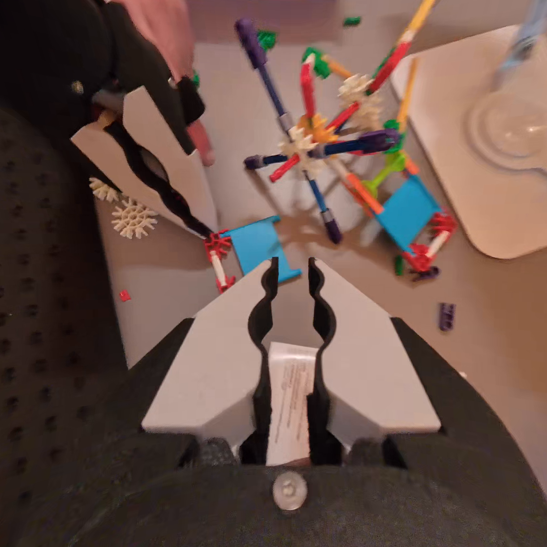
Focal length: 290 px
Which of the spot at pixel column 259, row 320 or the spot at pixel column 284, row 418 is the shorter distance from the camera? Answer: the spot at pixel column 259, row 320
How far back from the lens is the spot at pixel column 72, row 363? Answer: around 0.225 meters
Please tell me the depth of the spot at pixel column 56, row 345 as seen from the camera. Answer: around 0.229 meters
